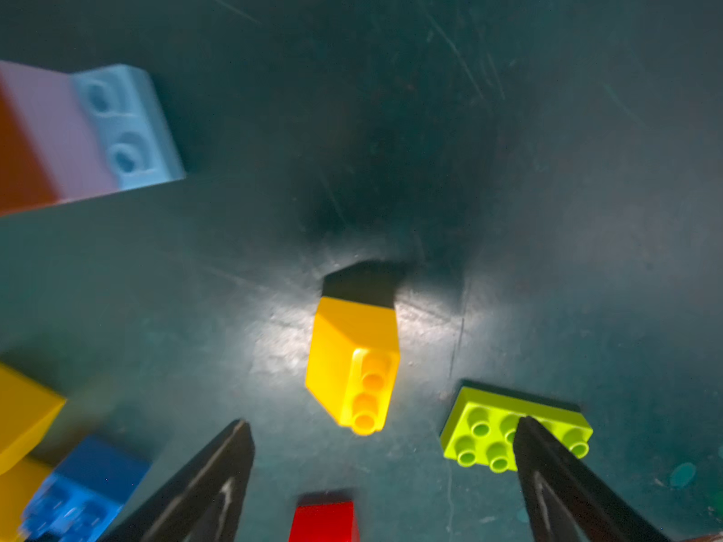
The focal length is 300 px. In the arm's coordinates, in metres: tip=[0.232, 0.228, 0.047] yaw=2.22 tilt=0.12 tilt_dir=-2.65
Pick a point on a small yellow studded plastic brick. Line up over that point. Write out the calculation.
Small yellow studded plastic brick: at (354, 366)
Spot straight below the gripper: (375, 422)
Offset right in the picture ≈ -0.006 m
Offset up in the picture ≈ 0.020 m
Picture right, in the arm's axes = (cos(yaw), sin(yaw)) = (cos(2.22), sin(2.22)) = (-0.605, 0.797)
Picture up, in the arm's axes = (-sin(yaw), cos(yaw)) = (-0.797, -0.605)
Move = offset right × picture right + offset up × picture up = -0.006 × (-0.605, 0.797) + 0.020 × (-0.797, -0.605) = (-0.012, -0.017) m
Goal = tip + move = (0.232, 0.228) + (-0.012, -0.017) = (0.220, 0.211) m
Distance to move = √((-0.012)² + (-0.017)²) = 0.021 m
Already lined up (within 0.02 m)? 0.021 ≥ 0.02, so no
